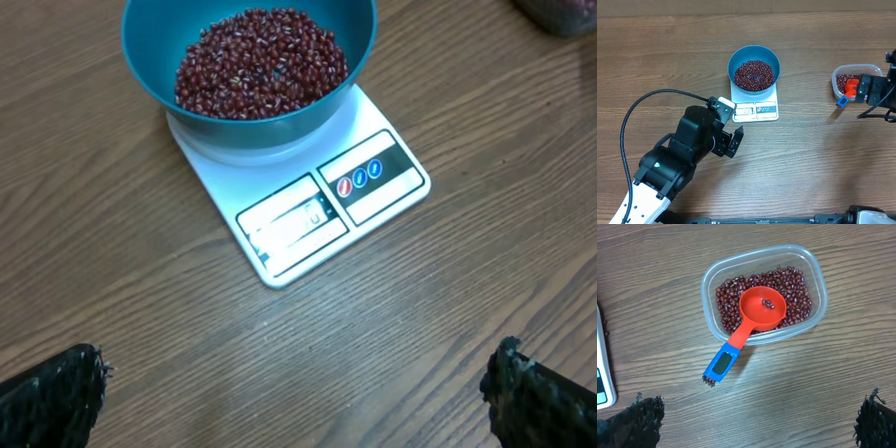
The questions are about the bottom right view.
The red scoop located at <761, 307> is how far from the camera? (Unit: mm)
289
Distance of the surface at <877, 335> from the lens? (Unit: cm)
30.9
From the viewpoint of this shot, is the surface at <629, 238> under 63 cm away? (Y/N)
Y.
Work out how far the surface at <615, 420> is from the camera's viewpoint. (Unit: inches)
2.8
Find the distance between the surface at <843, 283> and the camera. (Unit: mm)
322
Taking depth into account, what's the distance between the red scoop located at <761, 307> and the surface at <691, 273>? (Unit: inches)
5.7
